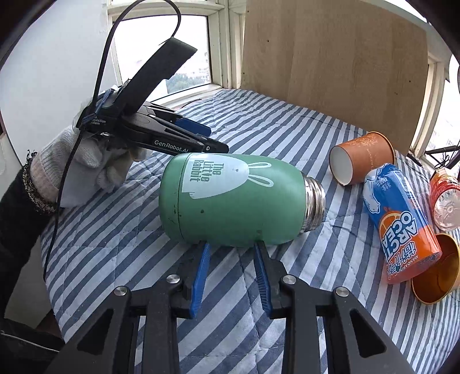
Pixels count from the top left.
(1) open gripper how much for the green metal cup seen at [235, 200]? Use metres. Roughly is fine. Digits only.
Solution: 0.07
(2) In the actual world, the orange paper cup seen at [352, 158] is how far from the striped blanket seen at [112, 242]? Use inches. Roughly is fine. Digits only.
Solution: 11
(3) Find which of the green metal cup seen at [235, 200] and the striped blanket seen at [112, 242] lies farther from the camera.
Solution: striped blanket
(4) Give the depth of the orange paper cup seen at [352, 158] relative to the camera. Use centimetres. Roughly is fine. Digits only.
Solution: 17
